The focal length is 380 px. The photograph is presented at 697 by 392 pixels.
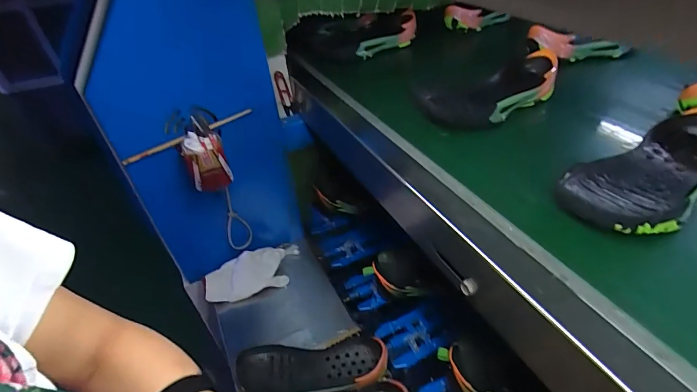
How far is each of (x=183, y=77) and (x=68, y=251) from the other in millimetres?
720

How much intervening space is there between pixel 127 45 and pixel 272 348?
73.4 cm

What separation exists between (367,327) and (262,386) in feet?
0.769

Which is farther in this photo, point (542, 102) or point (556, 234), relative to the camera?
point (542, 102)

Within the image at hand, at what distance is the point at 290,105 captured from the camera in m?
0.778

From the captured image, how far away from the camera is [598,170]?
0.403 m

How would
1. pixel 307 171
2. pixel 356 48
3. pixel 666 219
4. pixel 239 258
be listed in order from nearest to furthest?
pixel 666 219 → pixel 356 48 → pixel 239 258 → pixel 307 171

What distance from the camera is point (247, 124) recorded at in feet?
2.782

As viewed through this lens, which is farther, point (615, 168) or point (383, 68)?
point (383, 68)

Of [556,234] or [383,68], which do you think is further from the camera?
[383,68]

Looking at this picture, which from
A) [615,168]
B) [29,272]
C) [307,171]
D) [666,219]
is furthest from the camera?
[307,171]

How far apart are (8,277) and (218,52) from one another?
2.116ft

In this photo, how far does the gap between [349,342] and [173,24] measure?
699 millimetres

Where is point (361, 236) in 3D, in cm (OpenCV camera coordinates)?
(3.1, 10.3, 94.1)

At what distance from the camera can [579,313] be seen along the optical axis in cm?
30.3

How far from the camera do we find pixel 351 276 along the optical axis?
33.36 inches

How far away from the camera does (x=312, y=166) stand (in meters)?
0.906

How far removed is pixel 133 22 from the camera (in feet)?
2.617

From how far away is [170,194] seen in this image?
2.384ft

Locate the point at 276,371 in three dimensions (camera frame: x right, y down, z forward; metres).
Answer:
(-0.123, 0.302, 0.649)

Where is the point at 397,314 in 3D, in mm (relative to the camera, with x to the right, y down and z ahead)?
(101, 243, 770)

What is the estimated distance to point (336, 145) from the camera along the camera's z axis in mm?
667

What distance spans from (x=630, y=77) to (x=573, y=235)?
467 mm
